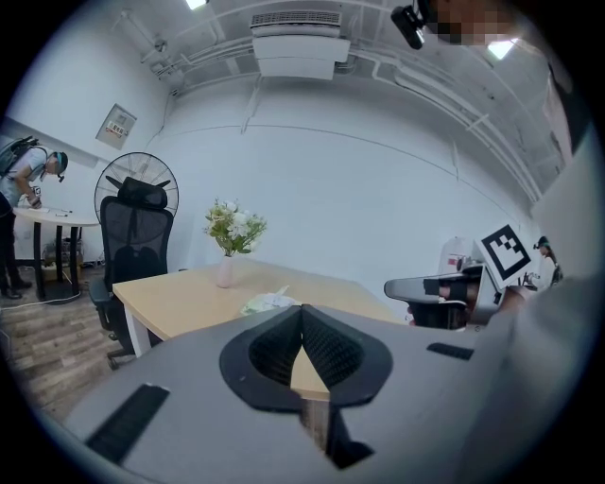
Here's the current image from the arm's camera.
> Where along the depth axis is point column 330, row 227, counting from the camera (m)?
1.195 m
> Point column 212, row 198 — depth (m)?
1.269 m
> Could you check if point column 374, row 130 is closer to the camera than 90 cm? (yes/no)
No
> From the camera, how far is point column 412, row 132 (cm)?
118.9 cm
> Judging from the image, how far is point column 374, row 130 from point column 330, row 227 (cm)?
119.3 cm
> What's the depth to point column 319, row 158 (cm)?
122.7 cm
